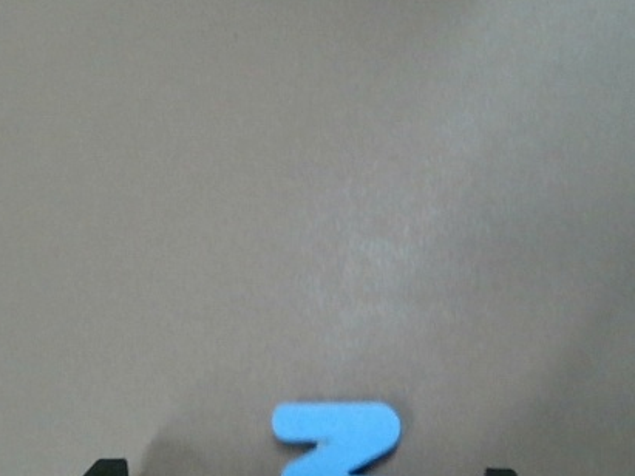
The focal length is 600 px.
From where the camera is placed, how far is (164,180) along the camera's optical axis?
18.4 centimetres

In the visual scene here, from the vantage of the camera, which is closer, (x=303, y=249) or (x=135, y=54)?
(x=303, y=249)

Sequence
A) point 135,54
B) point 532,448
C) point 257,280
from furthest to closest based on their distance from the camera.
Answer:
point 135,54 > point 257,280 > point 532,448

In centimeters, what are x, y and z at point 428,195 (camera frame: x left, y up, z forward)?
(-3.2, 1.2, 17.3)

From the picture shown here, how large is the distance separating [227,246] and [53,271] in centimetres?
5.2

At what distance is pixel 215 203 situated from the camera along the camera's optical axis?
0.18 metres

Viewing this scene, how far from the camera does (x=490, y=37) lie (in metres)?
0.19

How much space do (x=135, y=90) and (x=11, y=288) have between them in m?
0.07

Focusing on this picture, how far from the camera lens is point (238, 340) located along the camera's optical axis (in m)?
0.16

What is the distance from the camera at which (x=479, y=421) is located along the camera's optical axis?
0.489ft

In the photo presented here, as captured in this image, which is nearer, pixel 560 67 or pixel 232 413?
pixel 232 413

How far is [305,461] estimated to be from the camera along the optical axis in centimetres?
14.3

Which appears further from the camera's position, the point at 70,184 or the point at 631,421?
the point at 70,184

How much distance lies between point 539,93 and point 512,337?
0.252 feet

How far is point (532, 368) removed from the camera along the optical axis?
15.2 centimetres

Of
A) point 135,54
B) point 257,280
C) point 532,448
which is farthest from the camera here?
point 135,54

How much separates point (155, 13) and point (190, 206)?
0.07 metres

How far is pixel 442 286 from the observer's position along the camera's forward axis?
163 mm

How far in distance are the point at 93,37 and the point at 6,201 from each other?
0.06 m

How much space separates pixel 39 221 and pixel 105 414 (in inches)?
2.48

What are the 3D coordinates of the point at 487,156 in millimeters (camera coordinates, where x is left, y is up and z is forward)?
(-50, 24, 176)

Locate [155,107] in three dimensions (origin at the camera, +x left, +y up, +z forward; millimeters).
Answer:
(51, 41, 194)

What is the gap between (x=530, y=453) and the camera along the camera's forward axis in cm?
14.5
